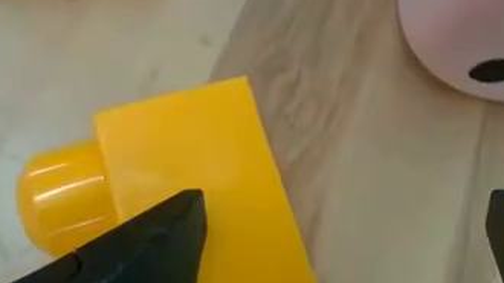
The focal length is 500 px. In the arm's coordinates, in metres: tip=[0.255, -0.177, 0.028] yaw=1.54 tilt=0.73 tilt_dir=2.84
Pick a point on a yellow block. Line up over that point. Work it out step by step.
Yellow block: at (232, 231)
Going straight down, the gripper lands at: (311, 235)
Gap right in the image ≈ -0.026 m
Gap up in the image ≈ -0.005 m
Image right, in the arm's axes = (cos(yaw), sin(yaw)) = (cos(1.54), sin(1.54)) = (0.031, 1.000)
Image up, in the arm's axes = (-sin(yaw), cos(yaw)) = (-1.000, 0.031)
Move = gap right * image right + gap up * image up = -0.026 * (0.031, 1.000) + (-0.005) * (-1.000, 0.031) = (0.004, -0.026) m
Target = tip + move = (0.255, -0.177) + (0.004, -0.026) = (0.259, -0.203) m
Distance to move = sqrt(0.004^2 + (-0.026)^2) = 0.026 m
Lined up before the move (within 0.02 m)? 0.026 >= 0.02, so no
